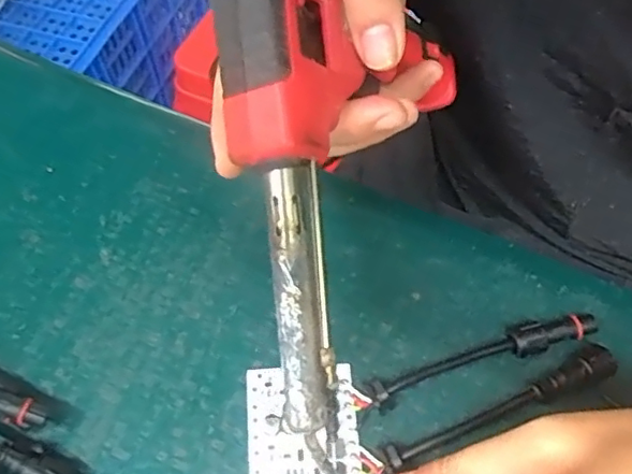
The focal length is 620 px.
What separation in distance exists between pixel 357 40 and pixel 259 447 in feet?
0.51

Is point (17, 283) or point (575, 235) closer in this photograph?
point (17, 283)

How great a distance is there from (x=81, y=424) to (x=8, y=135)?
0.534 ft

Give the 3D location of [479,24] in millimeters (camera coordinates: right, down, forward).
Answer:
(72, -94, 274)

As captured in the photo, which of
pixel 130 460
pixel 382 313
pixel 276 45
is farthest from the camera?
pixel 382 313

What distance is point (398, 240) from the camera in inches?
11.10

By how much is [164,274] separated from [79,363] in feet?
0.17

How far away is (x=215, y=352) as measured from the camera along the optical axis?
0.840 feet

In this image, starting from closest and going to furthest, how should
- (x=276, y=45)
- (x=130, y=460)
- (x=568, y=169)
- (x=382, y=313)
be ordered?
(x=276, y=45) < (x=130, y=460) < (x=382, y=313) < (x=568, y=169)

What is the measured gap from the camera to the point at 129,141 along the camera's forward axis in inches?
12.13

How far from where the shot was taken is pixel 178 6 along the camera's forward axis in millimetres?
1017

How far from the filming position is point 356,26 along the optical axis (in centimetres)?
22.2

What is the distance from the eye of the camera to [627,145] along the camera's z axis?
0.29 m

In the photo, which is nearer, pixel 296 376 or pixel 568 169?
pixel 296 376

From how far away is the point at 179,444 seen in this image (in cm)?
23.8

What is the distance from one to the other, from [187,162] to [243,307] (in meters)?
0.08

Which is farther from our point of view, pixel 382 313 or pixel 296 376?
pixel 382 313

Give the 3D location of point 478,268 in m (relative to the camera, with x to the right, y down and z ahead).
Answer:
(0.070, 0.013, 0.271)

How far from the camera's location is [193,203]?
0.29 m

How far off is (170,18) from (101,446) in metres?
0.89

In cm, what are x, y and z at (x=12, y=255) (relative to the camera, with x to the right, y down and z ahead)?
(-13.8, 0.8, 27.8)

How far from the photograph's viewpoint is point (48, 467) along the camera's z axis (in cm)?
22.3

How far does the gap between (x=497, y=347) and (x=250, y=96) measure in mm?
141
